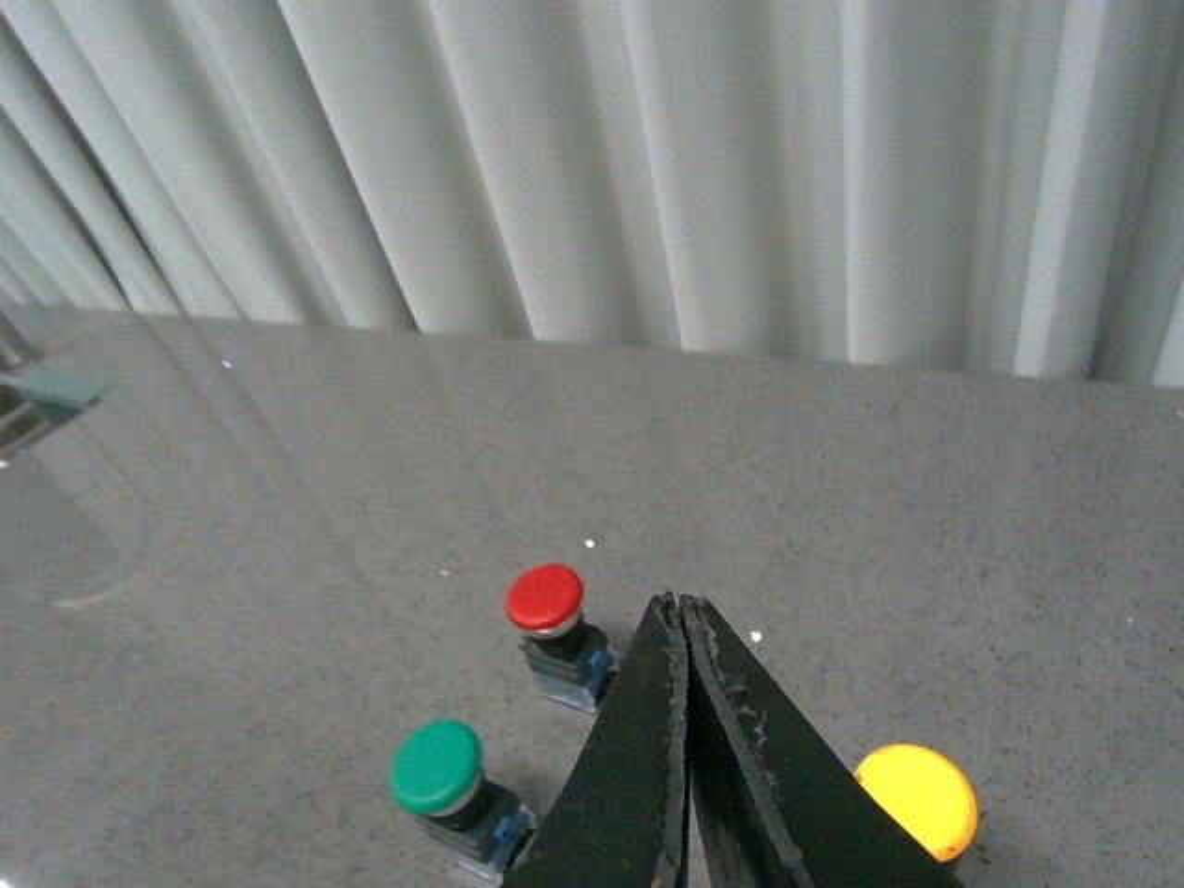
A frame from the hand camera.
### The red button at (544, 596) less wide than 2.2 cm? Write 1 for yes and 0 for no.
0

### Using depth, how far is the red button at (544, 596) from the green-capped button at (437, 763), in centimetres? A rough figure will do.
9 cm

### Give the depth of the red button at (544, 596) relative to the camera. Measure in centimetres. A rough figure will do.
34 cm

